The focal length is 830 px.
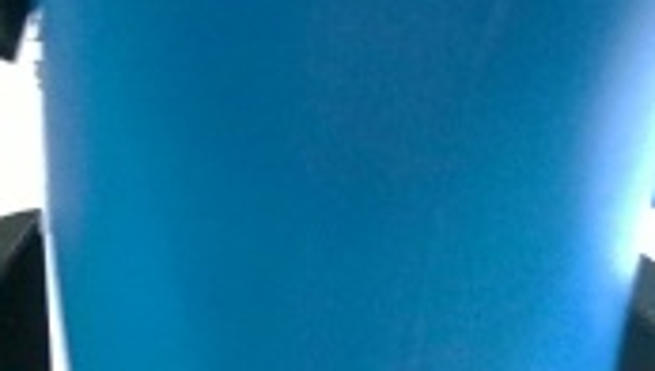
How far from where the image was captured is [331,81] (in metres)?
0.06

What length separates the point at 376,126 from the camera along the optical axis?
0.06 meters

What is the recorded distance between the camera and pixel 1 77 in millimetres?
359

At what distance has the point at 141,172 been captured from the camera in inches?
2.49
